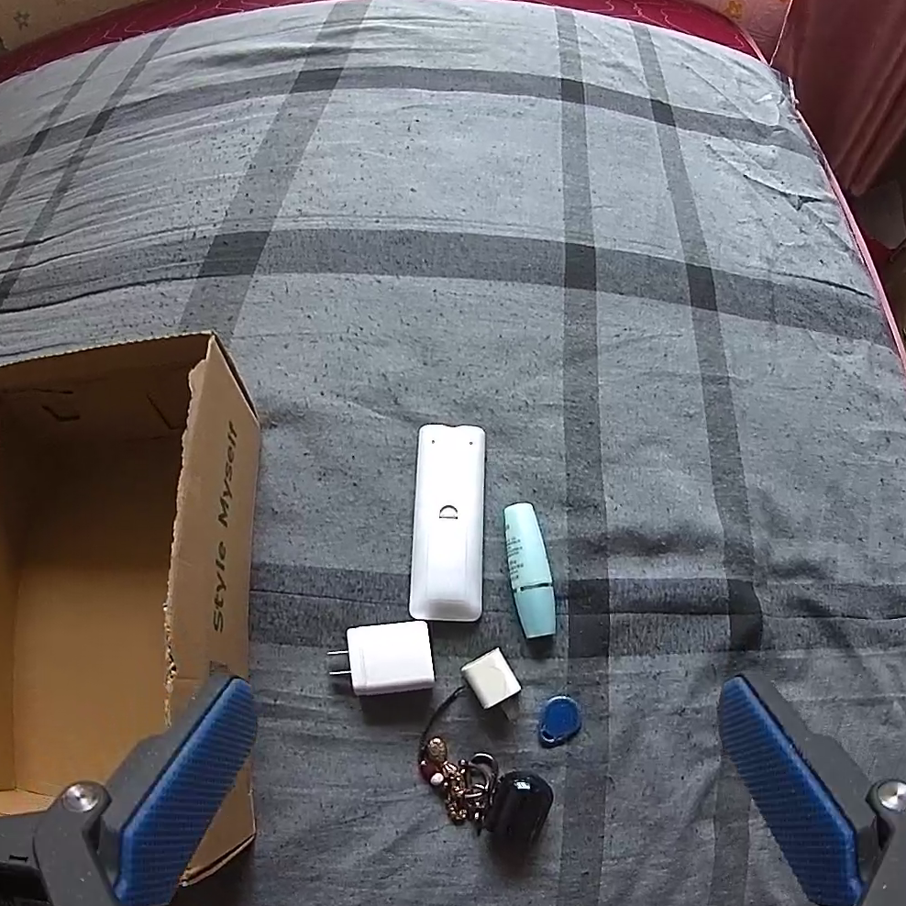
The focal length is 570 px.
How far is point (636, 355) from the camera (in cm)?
43.1
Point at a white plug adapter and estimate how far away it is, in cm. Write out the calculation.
Location: (390, 656)
Edges: (349, 663), (431, 653)
Apparent span = sqrt((431 - 349)^2 + (663 - 653)^2) = 83 px
Physical span ≈ 5.0 cm
Depth = focal length * physical span / apparent span = 570 * 5.0 / 83 = 34.3 cm
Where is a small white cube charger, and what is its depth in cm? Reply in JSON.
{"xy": [491, 678], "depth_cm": 33.1}
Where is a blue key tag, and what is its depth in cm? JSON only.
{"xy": [557, 719], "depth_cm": 34.1}
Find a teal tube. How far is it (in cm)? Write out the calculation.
Location: (528, 569)
Edges: (520, 502), (540, 640)
Apparent span = sqrt((540 - 520)^2 + (640 - 502)^2) = 139 px
Physical span ≈ 8.9 cm
Depth = focal length * physical span / apparent span = 570 * 8.9 / 139 = 36.5 cm
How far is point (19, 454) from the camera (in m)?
0.326
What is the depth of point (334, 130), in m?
0.481
